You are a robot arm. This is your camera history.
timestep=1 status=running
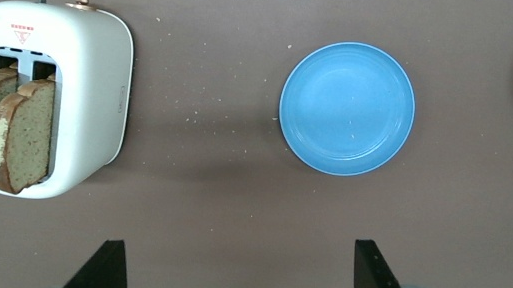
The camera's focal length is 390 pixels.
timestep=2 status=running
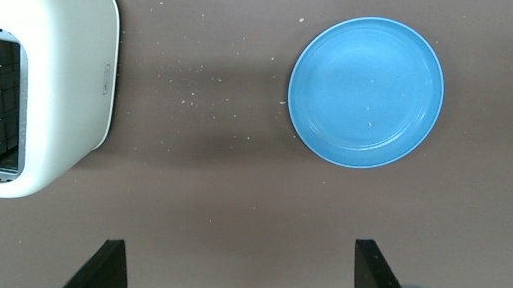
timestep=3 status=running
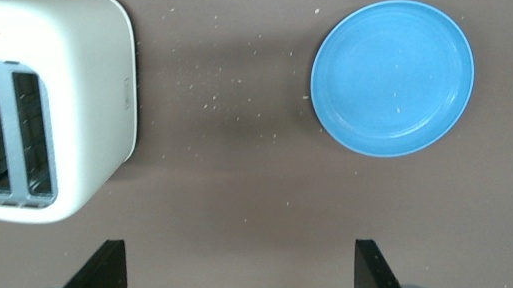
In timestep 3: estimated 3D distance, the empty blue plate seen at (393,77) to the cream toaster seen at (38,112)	16 inches
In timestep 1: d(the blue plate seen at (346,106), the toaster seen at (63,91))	15 inches
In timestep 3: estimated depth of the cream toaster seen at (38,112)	15 inches
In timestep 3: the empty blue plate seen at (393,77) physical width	8 inches
